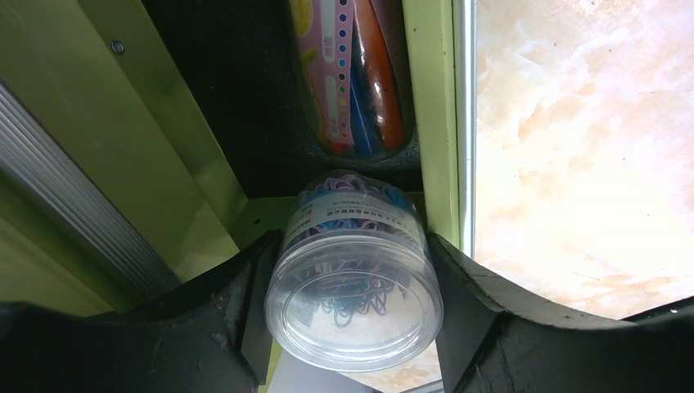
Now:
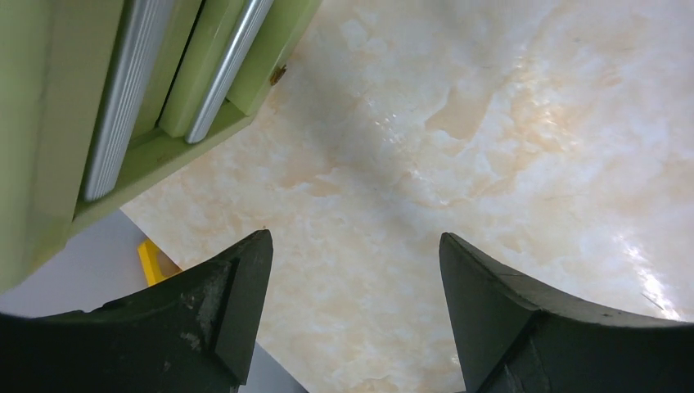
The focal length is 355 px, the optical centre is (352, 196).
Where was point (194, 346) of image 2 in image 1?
on the gripper
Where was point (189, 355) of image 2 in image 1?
on the gripper
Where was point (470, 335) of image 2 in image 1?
on the gripper
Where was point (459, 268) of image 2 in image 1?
on the gripper
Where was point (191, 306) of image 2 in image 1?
on the gripper
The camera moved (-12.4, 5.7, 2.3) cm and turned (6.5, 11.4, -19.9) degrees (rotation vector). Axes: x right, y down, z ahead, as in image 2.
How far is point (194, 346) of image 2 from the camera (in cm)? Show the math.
Same point in image 1: it moves with the camera, so can't triangulate
Estimated depth ≈ 8.0 cm
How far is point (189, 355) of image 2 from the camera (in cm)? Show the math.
Same point in image 1: it moves with the camera, so can't triangulate
Estimated depth ≈ 7.7 cm
